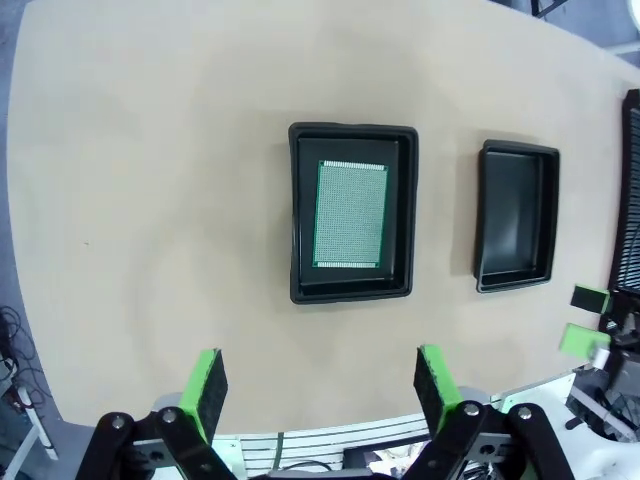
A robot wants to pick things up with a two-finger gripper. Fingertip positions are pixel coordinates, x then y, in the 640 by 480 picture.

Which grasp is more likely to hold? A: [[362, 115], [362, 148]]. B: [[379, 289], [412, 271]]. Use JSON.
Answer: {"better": "A", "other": "finger_hits_object"}

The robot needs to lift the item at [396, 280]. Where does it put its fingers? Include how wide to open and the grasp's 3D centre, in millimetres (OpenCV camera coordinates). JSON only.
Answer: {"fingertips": [[384, 215], [420, 215]], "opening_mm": 46, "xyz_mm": [96, -34, 408]}

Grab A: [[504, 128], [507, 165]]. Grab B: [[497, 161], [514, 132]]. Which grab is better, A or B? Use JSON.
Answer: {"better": "A", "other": "off_balance"}

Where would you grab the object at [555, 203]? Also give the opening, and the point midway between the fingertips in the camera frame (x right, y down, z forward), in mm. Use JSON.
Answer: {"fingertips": [[491, 298], [512, 259]], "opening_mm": 61, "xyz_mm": [251, 48, 452]}

